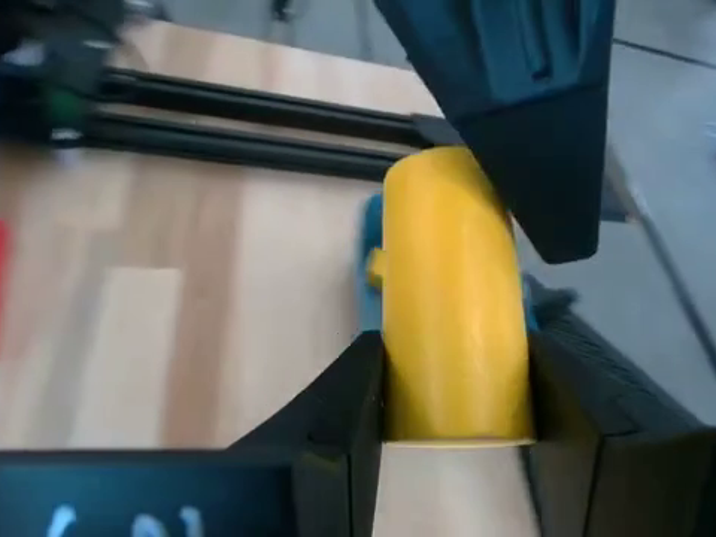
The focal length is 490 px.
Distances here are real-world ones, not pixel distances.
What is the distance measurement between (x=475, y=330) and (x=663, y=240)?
221.3 cm

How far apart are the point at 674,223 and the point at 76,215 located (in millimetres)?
2303

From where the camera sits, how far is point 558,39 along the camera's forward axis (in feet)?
0.27

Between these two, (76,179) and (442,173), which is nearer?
(442,173)

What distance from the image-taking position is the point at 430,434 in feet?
0.29

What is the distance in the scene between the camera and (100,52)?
403 millimetres

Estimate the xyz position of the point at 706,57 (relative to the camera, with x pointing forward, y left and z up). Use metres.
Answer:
(3.032, -2.311, 1.402)

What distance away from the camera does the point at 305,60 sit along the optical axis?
20.59 inches

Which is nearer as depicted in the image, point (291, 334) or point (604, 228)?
point (291, 334)

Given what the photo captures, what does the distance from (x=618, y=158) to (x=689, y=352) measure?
3.287 feet

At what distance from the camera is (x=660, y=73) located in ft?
9.33

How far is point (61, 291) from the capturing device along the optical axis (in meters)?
0.32

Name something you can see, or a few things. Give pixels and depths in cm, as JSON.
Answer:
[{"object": "yellow block", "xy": [455, 299], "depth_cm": 9.4}]

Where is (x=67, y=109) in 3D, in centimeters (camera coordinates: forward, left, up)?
(35.8, 20.6, 11.3)

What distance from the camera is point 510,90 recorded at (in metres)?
0.09

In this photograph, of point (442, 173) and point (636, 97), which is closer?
point (442, 173)

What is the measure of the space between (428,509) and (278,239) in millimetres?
217

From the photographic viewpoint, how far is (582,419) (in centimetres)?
6.6
